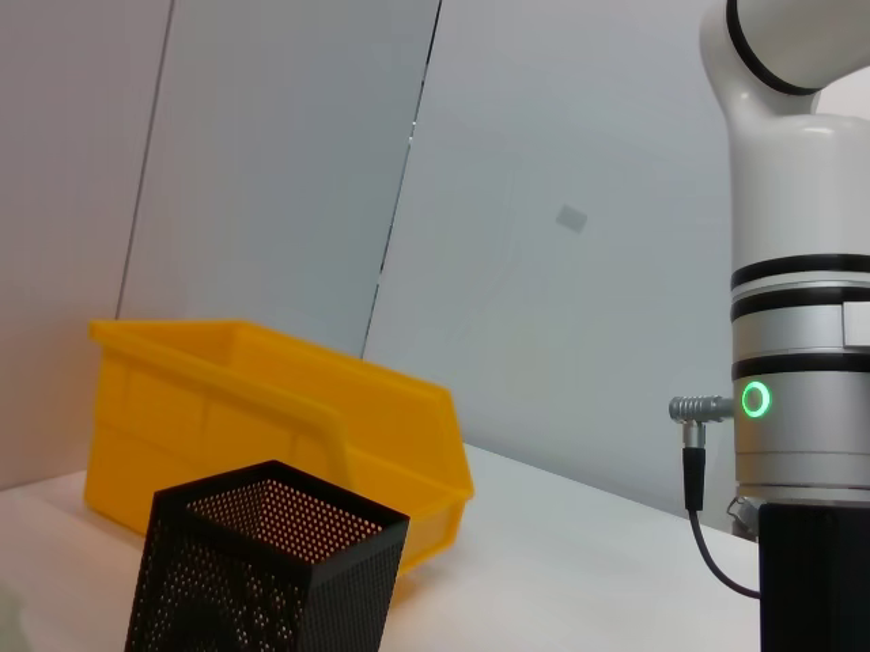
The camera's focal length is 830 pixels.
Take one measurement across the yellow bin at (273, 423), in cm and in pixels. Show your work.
Real span ≈ 24.2 cm
Edges: (93, 409), (473, 482)
Apparent span = √((473 - 93)² + (482 - 409)²) = 387 px
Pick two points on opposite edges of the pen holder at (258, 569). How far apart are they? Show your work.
Real span ≈ 9.8 cm
Edges: (142, 556), (400, 556)
Apparent span = 400 - 142 = 258 px
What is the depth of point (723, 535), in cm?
78.5
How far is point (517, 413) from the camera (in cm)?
91.3
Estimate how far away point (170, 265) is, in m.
0.617
